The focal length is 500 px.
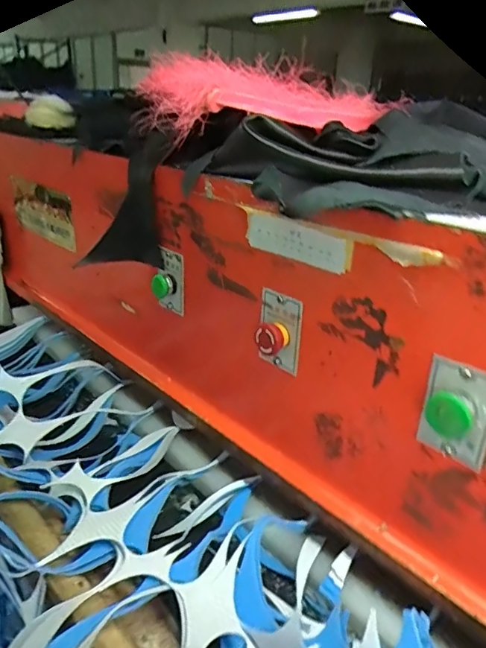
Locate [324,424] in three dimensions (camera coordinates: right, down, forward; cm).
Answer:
(9.1, 11.2, 56.5)

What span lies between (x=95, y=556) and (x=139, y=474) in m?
0.13

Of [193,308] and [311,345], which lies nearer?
[311,345]

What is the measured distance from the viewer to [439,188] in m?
0.50

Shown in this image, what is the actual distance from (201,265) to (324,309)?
0.775 ft

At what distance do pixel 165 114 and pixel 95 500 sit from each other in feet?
1.52

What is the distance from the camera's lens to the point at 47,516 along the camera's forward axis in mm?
636

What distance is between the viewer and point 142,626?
51.9 centimetres

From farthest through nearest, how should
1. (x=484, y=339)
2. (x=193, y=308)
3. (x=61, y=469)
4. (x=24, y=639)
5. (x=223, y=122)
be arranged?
(x=193, y=308), (x=61, y=469), (x=223, y=122), (x=24, y=639), (x=484, y=339)

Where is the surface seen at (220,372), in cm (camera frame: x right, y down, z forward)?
(-3.6, 7.7, 79.9)

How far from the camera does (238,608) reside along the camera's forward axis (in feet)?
1.64

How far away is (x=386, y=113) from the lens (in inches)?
27.23

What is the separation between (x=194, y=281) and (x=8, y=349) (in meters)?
0.47

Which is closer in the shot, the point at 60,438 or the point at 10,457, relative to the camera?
the point at 10,457

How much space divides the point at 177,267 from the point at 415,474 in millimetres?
410

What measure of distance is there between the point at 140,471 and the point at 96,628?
0.719ft

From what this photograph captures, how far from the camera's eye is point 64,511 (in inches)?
24.50

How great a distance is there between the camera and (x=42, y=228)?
39.03 inches

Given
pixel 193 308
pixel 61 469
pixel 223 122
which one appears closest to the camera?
pixel 223 122

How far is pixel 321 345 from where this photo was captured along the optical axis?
538 mm

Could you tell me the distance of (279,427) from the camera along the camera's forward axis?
28.60 inches

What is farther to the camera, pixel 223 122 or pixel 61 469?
pixel 61 469

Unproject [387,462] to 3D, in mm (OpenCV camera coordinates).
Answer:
(148, 142, 517)
